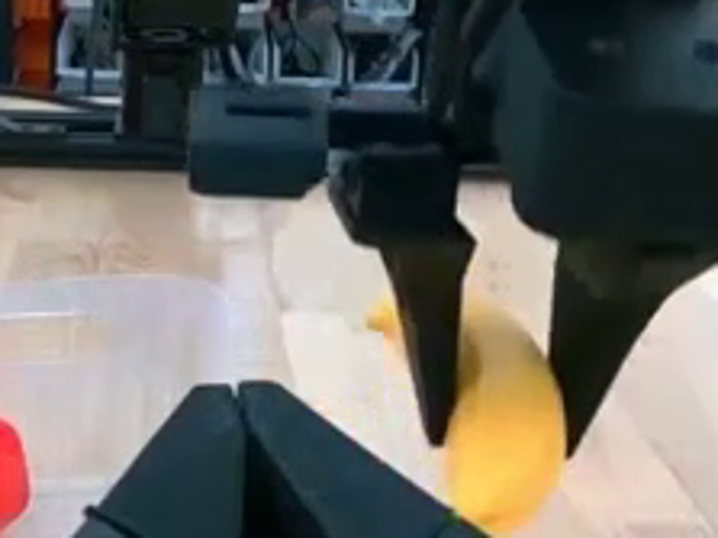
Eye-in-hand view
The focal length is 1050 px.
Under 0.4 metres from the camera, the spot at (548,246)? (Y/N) N
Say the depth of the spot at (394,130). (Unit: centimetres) 27.9
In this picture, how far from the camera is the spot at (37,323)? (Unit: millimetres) 498
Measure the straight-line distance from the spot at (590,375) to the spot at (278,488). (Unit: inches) 9.3
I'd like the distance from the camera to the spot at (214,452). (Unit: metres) 0.085
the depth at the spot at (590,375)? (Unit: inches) 12.2
